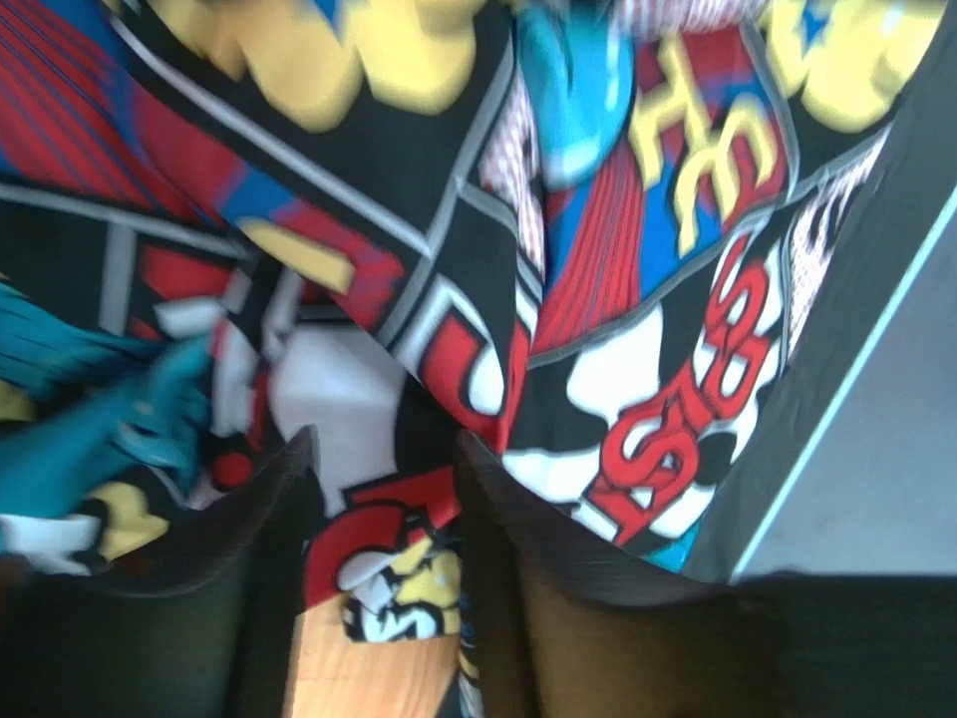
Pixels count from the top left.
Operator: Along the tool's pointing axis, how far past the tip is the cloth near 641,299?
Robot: 5.5 cm
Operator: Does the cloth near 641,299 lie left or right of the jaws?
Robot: right
